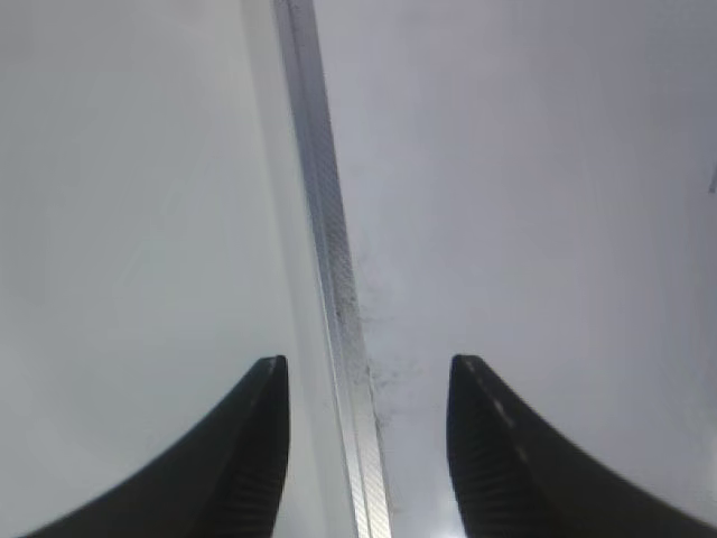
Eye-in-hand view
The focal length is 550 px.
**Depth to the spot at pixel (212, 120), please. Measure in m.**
It's roughly 0.263 m from the lens.

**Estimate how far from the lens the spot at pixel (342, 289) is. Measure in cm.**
It's 27.2 cm away.

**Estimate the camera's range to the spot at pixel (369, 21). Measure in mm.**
I'd say 255 mm.

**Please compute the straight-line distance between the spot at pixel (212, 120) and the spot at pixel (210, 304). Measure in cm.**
It's about 8.9 cm.

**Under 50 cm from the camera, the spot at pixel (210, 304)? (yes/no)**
Yes.

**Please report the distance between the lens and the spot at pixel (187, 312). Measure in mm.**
It's 274 mm away.

